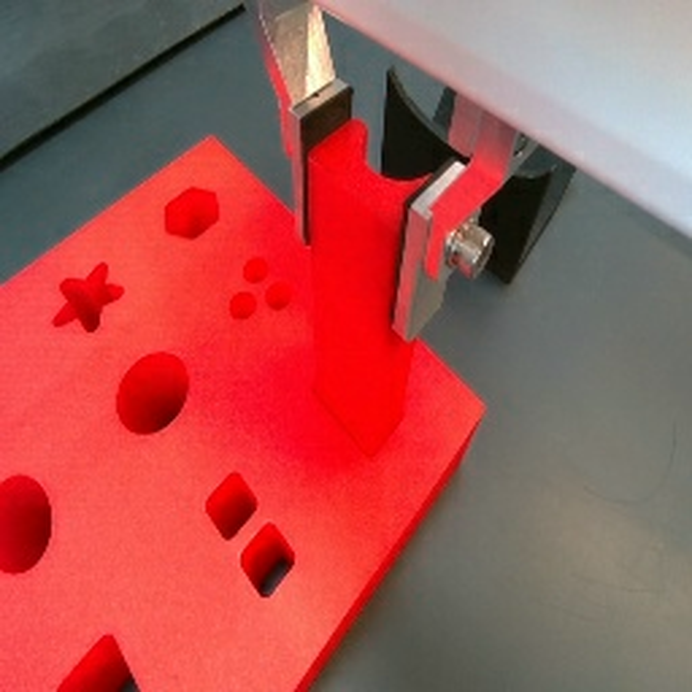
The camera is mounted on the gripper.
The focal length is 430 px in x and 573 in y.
Measured from the camera, the spot at pixel (531, 598) is 217 mm away.
Of the pair the spot at pixel (585, 544) and the spot at pixel (558, 98), the one farther out is the spot at pixel (585, 544).
Comparing how far the spot at pixel (320, 501) and the spot at pixel (447, 360) are from the camera, the farther is the spot at pixel (447, 360).
The spot at pixel (409, 228) lies at roughly 108 mm from the camera.
In this image, the depth of the spot at pixel (263, 368) is roughly 217 mm.
The spot at pixel (447, 360) lies at a distance from the spot at pixel (585, 544) of about 108 mm.
